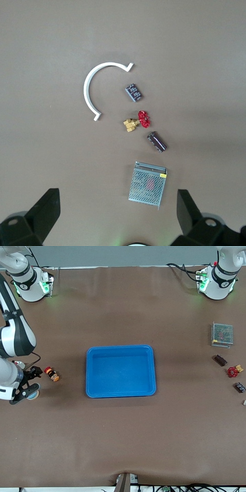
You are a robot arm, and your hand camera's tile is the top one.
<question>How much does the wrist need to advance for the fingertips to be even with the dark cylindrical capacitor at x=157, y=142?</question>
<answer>0.421 m</answer>
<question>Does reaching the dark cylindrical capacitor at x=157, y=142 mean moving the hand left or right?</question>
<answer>right</answer>
